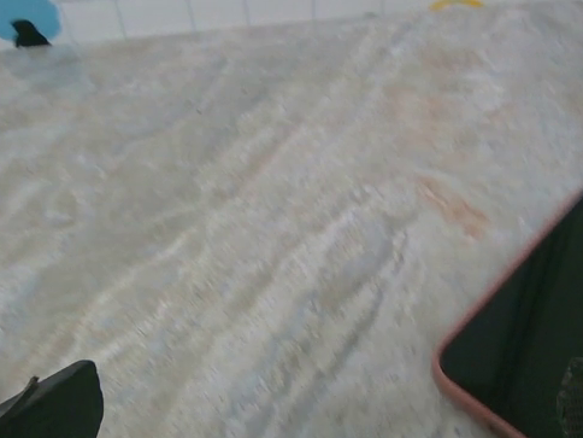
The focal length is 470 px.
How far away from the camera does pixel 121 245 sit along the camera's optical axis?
0.877 feet

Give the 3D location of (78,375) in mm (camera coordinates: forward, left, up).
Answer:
(90, 40, -29)

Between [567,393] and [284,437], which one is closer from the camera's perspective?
[567,393]

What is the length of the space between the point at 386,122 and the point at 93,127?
0.736 ft

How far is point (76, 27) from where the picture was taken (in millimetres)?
525

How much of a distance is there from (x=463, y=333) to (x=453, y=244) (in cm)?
6.0

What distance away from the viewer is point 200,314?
22.5 cm

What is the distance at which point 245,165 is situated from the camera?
30.8cm

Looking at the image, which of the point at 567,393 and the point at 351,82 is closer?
the point at 567,393

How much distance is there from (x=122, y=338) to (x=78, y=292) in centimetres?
4.3

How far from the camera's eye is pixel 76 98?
41.4cm

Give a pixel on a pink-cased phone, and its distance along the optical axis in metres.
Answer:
[582, 309], 0.184 metres

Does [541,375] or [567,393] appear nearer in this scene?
[567,393]

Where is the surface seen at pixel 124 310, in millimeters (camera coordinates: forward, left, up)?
(233, 80, -44)

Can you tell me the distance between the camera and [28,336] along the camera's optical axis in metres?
0.230

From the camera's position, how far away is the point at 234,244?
25.6 cm

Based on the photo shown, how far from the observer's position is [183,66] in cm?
43.4

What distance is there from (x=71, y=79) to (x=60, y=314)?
0.288 meters
